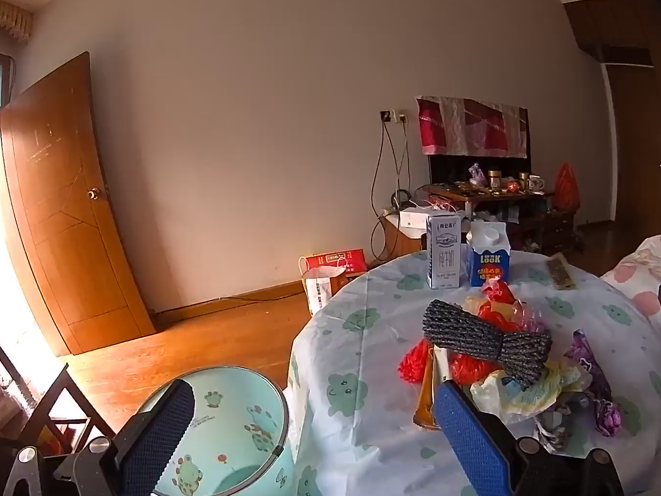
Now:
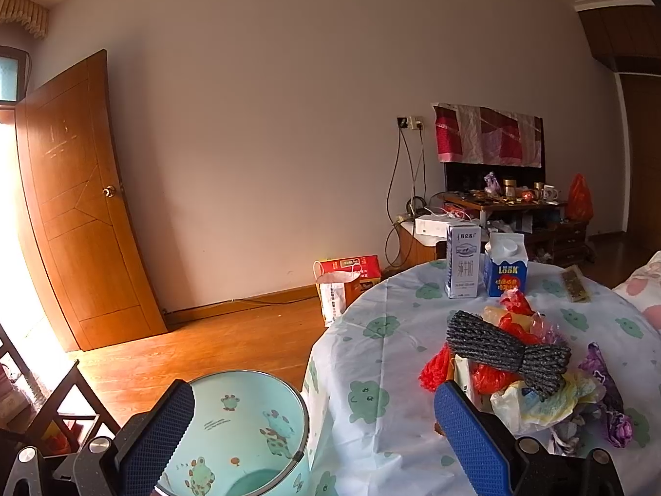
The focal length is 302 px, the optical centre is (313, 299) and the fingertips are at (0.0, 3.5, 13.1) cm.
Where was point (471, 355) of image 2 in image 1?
[448, 345]
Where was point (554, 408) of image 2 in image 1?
[537, 397]
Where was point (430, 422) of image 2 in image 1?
[410, 413]
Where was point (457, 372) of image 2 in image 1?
[436, 363]
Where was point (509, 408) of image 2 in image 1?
[489, 398]
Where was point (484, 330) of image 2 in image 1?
[460, 319]
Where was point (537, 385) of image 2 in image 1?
[517, 374]
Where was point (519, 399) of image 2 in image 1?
[499, 389]
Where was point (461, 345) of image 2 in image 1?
[437, 335]
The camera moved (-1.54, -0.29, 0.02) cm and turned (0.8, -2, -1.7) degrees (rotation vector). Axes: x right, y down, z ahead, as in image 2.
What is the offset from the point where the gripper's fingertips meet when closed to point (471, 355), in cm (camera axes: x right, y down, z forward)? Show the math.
In image 1: (448, 345)
Lens distortion: too large to triangulate
Depth by eye ≈ 25.3 cm
Right of the camera ≈ 14.9 cm
Down from the camera ≈ 5.3 cm
From the fingertips = (right, down, depth) - fingertips = (14.9, 5.3, 25.3) - (0.0, 3.5, 13.1) = (14.9, 1.8, 12.2) cm
Is that point where the fingertips would close? no
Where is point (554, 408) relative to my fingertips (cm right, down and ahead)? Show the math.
In image 1: (537, 397)
Lens distortion: too large to triangulate
Depth by eye ≈ 18.7 cm
Right of the camera ≈ 21.1 cm
Down from the camera ≈ 9.6 cm
From the fingertips = (right, down, depth) - fingertips = (21.1, 9.6, 18.7) - (0.0, 3.5, 13.1) = (21.1, 6.1, 5.6) cm
Is that point where the fingertips would close? no
